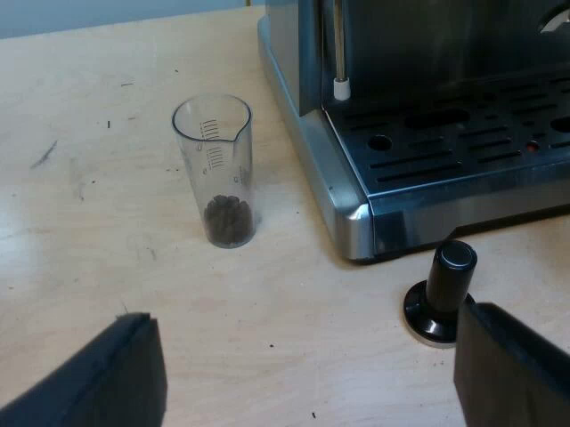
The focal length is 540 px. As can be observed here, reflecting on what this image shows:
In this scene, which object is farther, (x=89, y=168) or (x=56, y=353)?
(x=89, y=168)

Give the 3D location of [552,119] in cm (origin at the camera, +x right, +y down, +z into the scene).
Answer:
(20.9, -8.7, 43.8)

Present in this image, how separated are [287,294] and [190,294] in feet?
0.235

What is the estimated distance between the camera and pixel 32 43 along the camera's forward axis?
649 mm

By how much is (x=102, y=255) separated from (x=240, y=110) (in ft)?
0.533

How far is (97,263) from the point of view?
1.375ft

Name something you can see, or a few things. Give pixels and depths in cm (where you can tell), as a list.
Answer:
- espresso machine [352, 209]: 37.8 cm
- measuring glass [214, 169]
- pale wooden table [80, 178]: 48.5 cm
- steam wand [338, 53]: 39.5 cm
- tamper [443, 294]: 34.0 cm

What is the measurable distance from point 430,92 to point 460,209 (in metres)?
0.126

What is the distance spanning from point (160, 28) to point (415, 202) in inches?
17.16

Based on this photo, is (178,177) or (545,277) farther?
(178,177)

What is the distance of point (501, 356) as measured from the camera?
0.315ft

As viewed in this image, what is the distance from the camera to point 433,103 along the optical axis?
456 millimetres

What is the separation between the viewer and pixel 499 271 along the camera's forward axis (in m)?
0.406

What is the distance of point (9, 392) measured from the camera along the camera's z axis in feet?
1.146

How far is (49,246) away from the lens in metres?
0.431

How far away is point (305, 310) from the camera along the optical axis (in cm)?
38.7

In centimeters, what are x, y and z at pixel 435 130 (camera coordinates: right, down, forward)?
(11.4, -7.7, 43.1)

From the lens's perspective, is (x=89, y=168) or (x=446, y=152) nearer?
(x=446, y=152)
